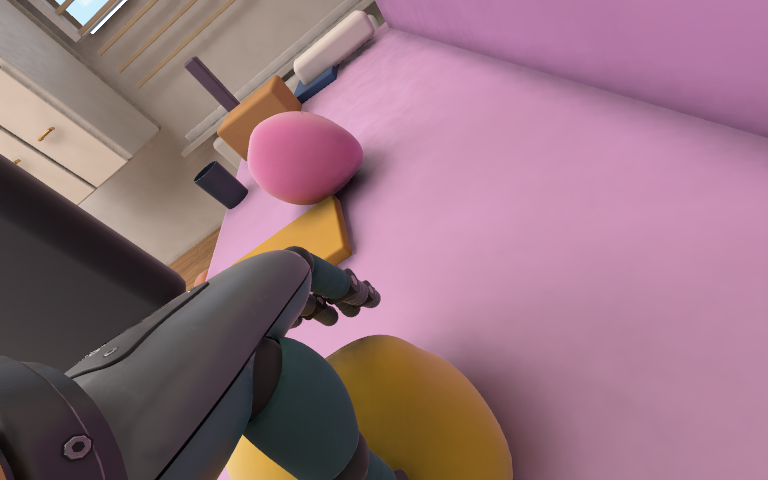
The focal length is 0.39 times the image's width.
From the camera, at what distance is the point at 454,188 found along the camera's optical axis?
0.38 m

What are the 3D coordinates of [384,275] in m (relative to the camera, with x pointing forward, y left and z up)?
(0.355, -0.001, -0.040)

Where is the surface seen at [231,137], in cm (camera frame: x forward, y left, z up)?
(94.1, 45.3, 30.4)

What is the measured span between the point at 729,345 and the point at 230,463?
276 mm

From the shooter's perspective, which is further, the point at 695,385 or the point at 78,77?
the point at 78,77

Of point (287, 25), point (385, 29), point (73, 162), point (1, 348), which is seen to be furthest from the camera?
point (287, 25)

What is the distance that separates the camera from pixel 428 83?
0.62m

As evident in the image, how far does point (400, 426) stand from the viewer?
0.15 metres

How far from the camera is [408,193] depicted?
1.401 ft

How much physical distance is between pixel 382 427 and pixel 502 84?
0.48 metres

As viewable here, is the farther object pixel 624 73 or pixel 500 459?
pixel 624 73

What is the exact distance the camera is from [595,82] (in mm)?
352

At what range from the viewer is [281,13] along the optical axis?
239.0cm

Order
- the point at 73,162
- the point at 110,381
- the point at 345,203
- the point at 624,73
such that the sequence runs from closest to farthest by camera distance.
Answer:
the point at 110,381, the point at 624,73, the point at 345,203, the point at 73,162

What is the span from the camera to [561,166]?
0.31m

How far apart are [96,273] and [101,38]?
2.71 meters

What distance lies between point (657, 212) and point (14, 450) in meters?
0.33

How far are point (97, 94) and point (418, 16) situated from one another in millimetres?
2400

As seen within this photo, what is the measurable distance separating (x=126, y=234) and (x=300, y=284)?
391.2cm

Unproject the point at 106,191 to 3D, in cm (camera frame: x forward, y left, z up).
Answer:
(284.5, 249.1, 43.5)

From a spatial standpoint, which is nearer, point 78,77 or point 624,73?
point 624,73

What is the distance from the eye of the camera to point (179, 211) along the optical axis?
3110mm

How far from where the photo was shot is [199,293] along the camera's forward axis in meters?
0.10
